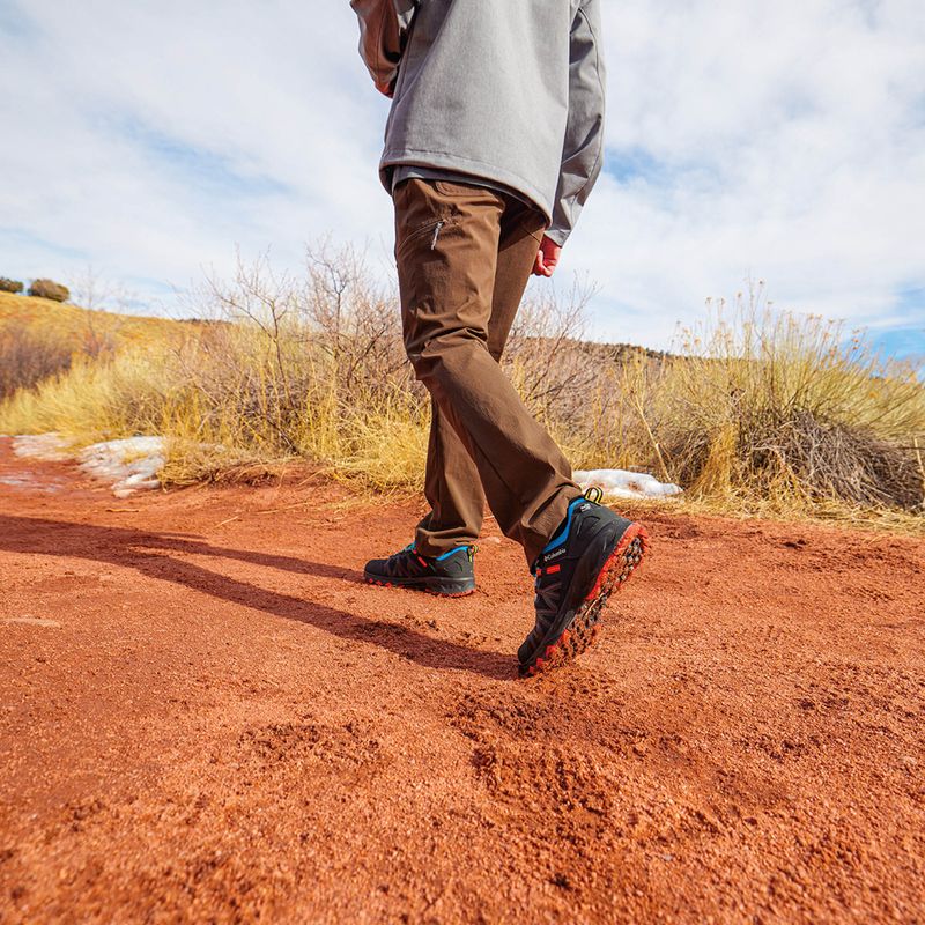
Along whichever side is longest, how long is the hiking boot seen at [579, 581] in cm? Roughly is fine. Don't use digits.
=> Thirty-one centimetres.
Is the pant leg seen at [465, 357] more than 60 centimetres in width?
=> No.
From the image, estimate how long the red outsole seen at [592, 605] really is. Report lengths in cm. Roughly is fine. Don't use digits.
=> Thirty-one centimetres.
From the camera, how far is the pant leg seen at [465, 357] in cm? Roughly is fine. Don't use digits.
=> One hundred fifty-two centimetres.
